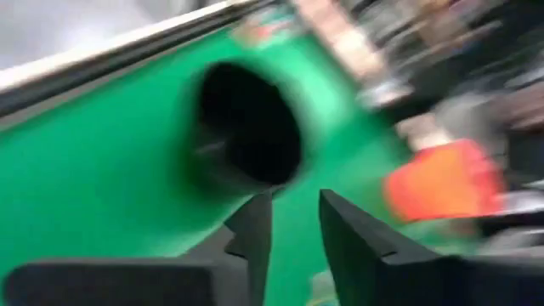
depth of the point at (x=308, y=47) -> The depth is 565 mm.
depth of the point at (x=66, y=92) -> The depth is 291 mm.
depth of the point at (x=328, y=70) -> The depth is 570 mm.
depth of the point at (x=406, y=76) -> The depth is 687 mm.
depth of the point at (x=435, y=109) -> The depth is 565 mm.
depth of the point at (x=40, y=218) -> The depth is 241 mm.
